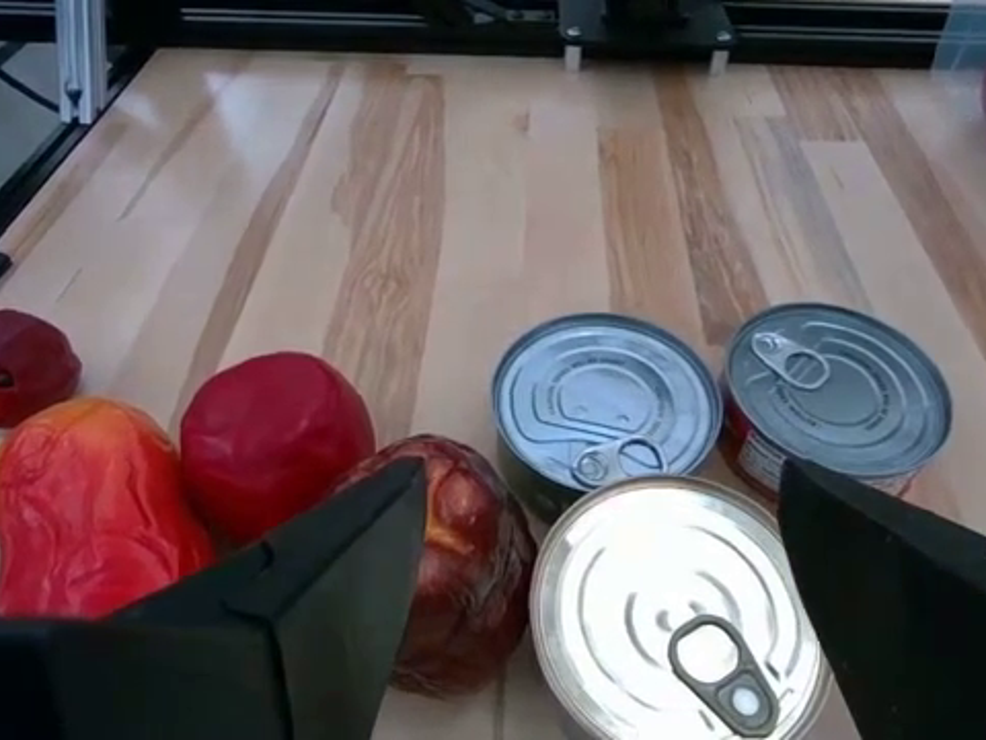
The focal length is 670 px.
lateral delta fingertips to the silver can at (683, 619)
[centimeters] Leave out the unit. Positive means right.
+2.9
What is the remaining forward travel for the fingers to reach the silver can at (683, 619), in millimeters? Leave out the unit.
57
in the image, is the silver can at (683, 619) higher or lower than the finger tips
lower
